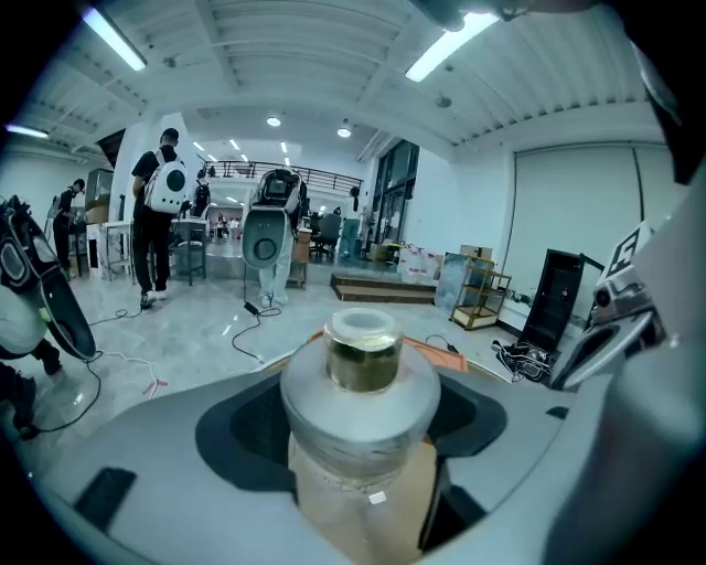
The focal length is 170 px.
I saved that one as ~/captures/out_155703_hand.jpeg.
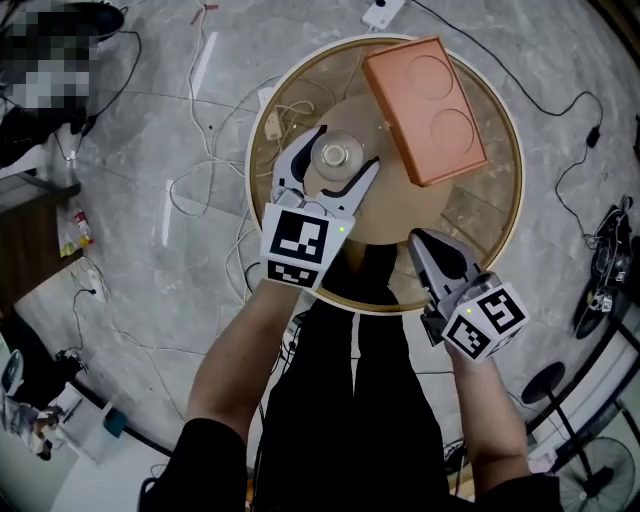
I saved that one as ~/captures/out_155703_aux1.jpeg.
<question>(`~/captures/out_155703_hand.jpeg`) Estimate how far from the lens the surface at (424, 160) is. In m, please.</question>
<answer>3.26 metres</answer>
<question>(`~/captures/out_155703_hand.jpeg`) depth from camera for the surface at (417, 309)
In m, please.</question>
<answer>2.06 metres</answer>
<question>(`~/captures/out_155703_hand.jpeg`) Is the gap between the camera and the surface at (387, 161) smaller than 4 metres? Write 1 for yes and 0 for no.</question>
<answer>0</answer>
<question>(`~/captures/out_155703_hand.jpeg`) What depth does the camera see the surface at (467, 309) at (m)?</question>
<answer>1.85 metres</answer>
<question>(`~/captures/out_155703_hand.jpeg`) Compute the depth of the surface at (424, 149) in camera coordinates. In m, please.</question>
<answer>3.19 metres</answer>
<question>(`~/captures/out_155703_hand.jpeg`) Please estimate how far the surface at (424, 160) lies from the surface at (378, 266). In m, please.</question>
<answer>2.81 metres</answer>
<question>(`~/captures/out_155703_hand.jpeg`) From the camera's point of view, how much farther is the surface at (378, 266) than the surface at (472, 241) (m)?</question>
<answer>1.09 metres</answer>
